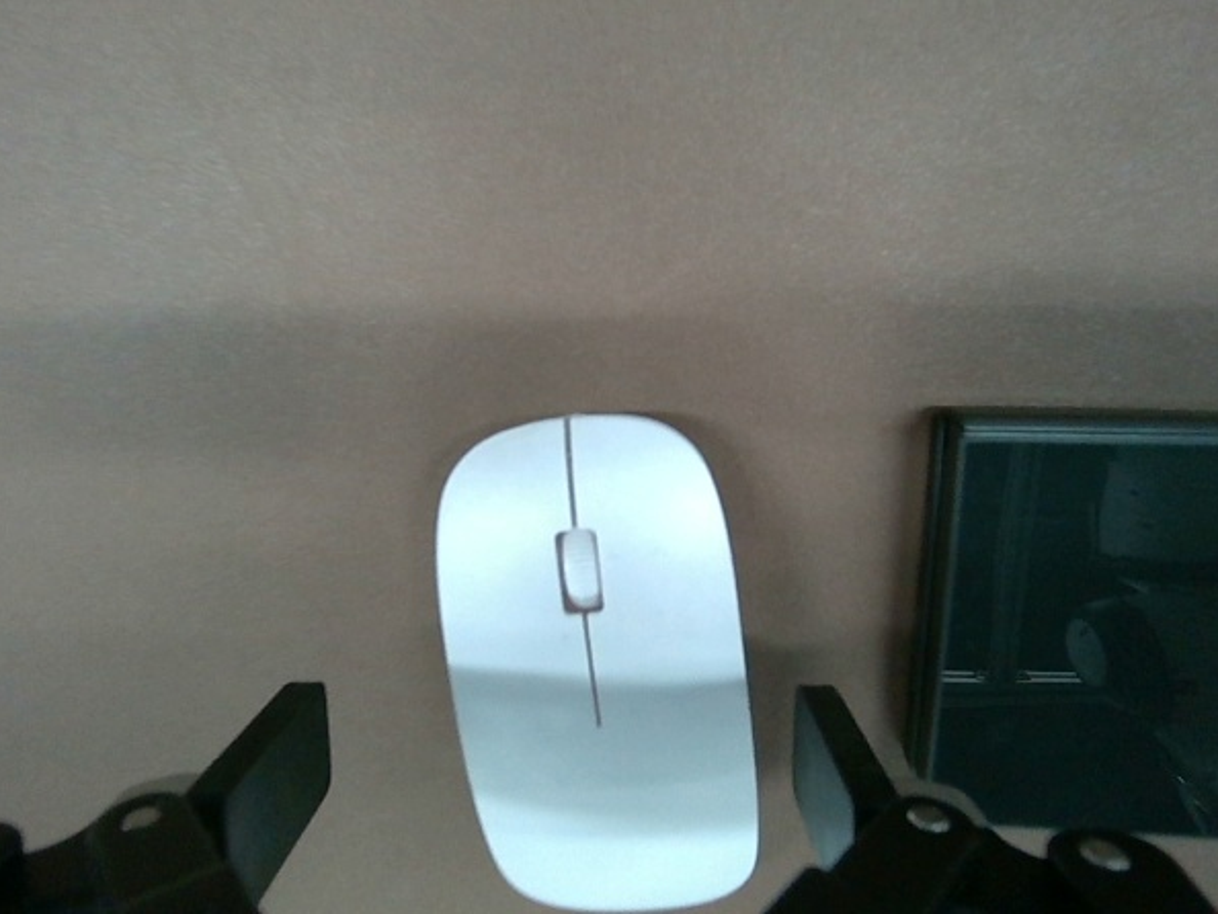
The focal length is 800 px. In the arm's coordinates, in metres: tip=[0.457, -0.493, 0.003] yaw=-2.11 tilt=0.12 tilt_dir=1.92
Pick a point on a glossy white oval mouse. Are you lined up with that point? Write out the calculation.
Glossy white oval mouse: pixel (595, 650)
Spot straight below the gripper: (561, 731)
Error right in the picture ≈ 0.009 m
Error up in the picture ≈ 0.025 m
Picture right, in the arm's axes = (cos(yaw), sin(yaw)) = (cos(-2.11), sin(-2.11)) = (-0.513, -0.858)
Picture up, in the arm's axes = (-sin(yaw), cos(yaw)) = (0.858, -0.513)
Move = error right × picture right + error up × picture up = 0.009 × (-0.513, -0.858) + 0.025 × (0.858, -0.513) = (0.017, -0.021) m
New position = tip + move = (0.457, -0.493) + (0.017, -0.021) = (0.474, -0.514) m
Distance to move = √(0.017² + (-0.021)²) = 0.027 m
Lined up (within 0.02 m)? 0.027 ≥ 0.02, so no
